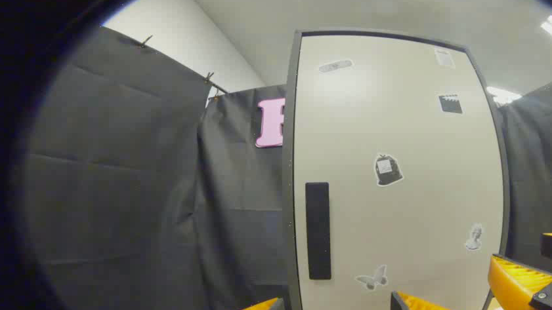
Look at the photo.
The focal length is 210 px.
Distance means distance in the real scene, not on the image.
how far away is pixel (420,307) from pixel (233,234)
0.922 m
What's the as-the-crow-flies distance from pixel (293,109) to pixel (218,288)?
0.997 m
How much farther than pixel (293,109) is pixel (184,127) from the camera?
0.733 m
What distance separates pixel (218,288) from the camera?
0.817 m
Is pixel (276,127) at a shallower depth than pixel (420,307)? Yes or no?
no
